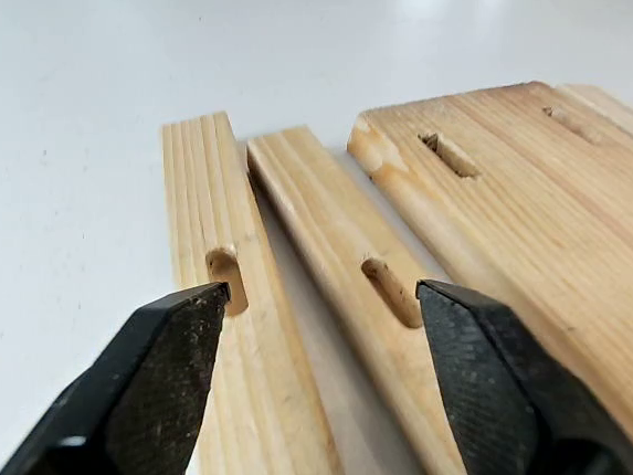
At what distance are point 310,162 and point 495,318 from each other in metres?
0.12

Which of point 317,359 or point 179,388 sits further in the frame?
point 317,359

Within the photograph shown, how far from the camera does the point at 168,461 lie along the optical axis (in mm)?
61

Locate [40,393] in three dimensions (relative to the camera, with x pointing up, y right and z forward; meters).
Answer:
(-0.050, -0.088, 0.102)

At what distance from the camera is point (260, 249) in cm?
12.8

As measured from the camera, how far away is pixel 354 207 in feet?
0.49

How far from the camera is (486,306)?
7.0 centimetres

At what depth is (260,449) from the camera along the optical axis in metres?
0.08

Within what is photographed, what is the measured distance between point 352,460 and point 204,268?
0.265 ft

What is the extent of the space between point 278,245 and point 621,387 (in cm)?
13.0

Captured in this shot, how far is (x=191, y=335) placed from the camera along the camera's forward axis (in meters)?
0.07

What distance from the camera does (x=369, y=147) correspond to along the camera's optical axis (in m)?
0.19

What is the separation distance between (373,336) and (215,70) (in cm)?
23.4

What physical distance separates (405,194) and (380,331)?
7.6 cm

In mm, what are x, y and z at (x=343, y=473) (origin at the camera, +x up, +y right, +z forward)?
(-62, 7, 83)

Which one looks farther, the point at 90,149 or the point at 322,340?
the point at 90,149

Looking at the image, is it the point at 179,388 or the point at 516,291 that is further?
the point at 516,291

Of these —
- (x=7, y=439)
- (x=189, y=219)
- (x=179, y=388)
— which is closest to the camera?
(x=179, y=388)

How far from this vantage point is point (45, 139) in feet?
0.63

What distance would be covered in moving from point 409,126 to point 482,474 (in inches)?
6.35

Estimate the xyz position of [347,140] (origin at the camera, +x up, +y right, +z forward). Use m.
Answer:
(0.058, 0.019, 0.210)

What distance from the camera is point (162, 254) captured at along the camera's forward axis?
5.65 inches

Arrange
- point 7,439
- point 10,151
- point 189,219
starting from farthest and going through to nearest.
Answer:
point 10,151 → point 189,219 → point 7,439
